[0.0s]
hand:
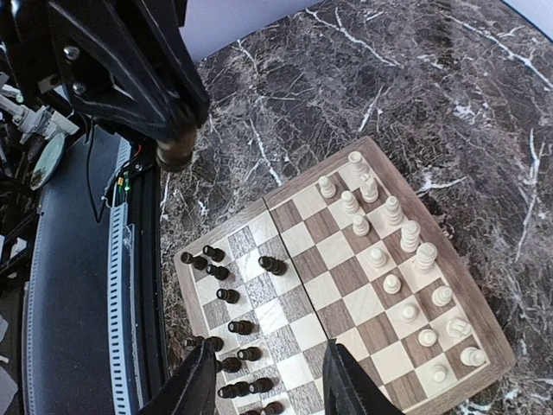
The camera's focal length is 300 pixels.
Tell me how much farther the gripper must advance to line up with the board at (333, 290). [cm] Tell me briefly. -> 14.9 centimeters forward.
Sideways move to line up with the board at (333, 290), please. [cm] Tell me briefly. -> Just about 6.1 centimeters right.
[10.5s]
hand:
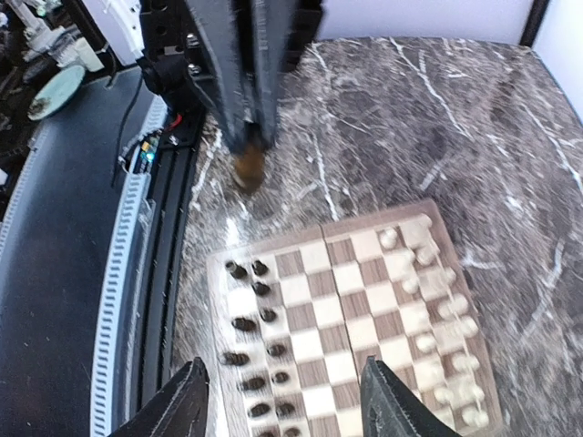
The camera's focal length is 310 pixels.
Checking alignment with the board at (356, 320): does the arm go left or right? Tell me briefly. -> Right, as far as I can tell.
